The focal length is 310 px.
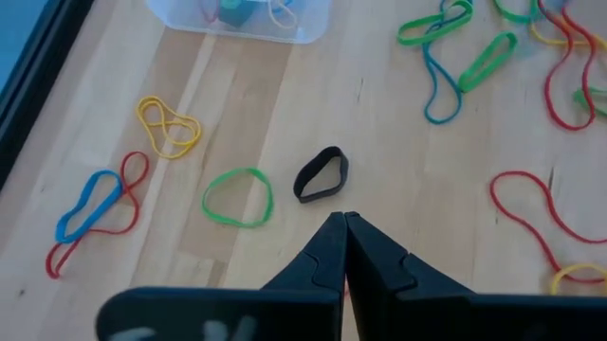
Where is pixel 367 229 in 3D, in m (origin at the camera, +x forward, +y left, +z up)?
(0.089, -0.018, -0.016)

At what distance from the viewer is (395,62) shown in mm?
284

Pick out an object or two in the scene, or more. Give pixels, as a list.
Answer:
- black band [322,175]

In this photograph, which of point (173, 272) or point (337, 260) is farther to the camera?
point (173, 272)

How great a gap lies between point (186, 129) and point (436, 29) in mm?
255

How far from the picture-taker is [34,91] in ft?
1.009

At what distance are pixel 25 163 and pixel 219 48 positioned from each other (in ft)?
0.723

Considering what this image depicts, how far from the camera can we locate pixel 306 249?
0.075 m

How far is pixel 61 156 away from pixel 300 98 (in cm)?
23.8

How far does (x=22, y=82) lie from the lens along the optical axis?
30.3 cm

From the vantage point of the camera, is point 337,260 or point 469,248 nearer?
point 337,260

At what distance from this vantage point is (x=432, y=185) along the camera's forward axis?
250 millimetres

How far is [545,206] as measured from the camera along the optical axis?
0.237m

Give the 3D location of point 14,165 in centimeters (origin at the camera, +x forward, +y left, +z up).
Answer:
(29.7, 28.5, 0.9)

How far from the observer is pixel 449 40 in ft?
0.934

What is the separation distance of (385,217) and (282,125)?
4.75 inches

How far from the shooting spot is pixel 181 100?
0.974 feet
